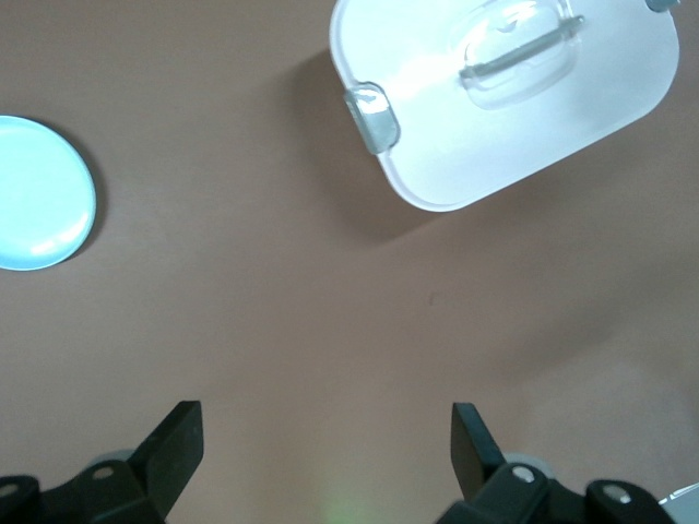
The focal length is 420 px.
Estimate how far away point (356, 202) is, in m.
0.572
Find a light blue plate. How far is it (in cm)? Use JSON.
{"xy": [47, 188], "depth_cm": 52.1}
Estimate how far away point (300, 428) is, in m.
0.627
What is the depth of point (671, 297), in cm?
65.3
